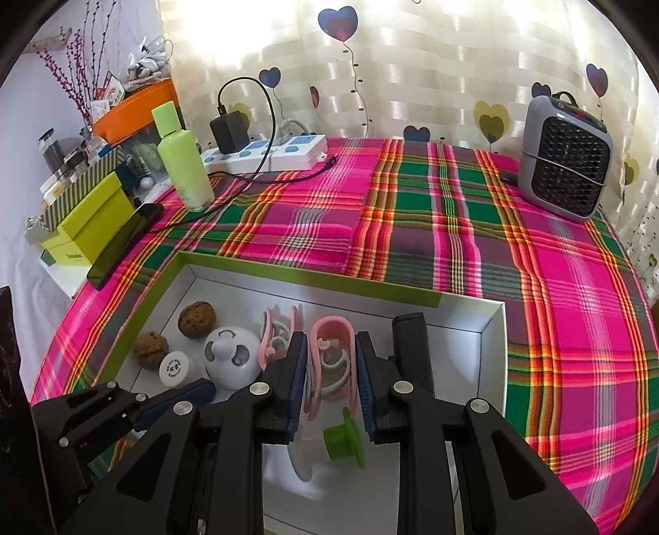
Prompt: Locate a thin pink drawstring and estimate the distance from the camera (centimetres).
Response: I'd need a view that shows the thin pink drawstring, and this one doesn't.

Prompt: Looking at this photo, what's the depth of point 265,184 (centimetres)? Roughly is fine.
Response: 31 cm

Prompt: Which is at less depth: point 420,120 or point 218,151?
Response: point 420,120

Prompt: Point to a pink plastic clip, then give the depth in centimetres.
Response: 332,342, 13 cm

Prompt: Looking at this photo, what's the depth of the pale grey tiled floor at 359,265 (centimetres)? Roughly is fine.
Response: No pale grey tiled floor in view, so I can't say.

